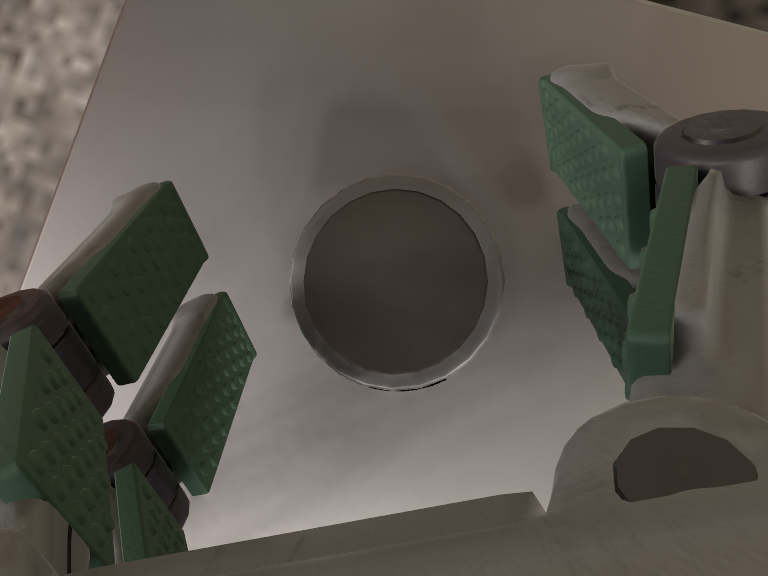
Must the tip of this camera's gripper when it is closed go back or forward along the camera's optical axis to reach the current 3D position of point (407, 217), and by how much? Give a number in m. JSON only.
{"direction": "forward", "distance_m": 0.018}

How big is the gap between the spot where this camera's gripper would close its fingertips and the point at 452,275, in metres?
0.02

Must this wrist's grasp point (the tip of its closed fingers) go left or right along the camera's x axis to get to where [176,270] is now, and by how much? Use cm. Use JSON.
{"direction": "left", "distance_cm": 4.2}

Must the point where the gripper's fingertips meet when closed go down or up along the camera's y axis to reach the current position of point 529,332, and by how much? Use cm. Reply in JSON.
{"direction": "down", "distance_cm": 1.9}

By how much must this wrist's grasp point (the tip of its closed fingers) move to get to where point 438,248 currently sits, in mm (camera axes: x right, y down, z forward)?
(14, -3, 17)

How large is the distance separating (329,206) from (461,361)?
0.05 meters

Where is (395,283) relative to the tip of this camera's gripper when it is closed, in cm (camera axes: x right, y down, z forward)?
(0.4, 0.5, 1.8)

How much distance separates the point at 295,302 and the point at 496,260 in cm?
5.1

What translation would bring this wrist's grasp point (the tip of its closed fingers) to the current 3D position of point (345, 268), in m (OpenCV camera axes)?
(-0.008, 0.002, 0.020)

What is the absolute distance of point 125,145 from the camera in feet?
0.61

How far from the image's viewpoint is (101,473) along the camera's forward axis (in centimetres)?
8.1

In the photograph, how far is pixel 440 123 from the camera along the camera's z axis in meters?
0.17

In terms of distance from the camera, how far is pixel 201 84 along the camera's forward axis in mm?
183

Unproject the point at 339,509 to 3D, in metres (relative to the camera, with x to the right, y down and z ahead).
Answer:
(-0.013, 0.062, 0.169)

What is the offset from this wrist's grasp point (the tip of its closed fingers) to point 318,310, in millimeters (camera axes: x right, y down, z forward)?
(-15, 12, 21)

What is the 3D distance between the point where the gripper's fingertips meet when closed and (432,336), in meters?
0.03

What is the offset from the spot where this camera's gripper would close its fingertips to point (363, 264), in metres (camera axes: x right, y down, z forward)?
(-0.004, 0.001, 0.020)

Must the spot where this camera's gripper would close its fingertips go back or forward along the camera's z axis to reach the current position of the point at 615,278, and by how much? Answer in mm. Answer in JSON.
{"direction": "back", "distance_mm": 21}

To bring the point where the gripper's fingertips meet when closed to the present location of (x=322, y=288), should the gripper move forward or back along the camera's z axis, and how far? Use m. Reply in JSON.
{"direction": "forward", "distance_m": 0.021}

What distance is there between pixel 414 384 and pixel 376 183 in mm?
51
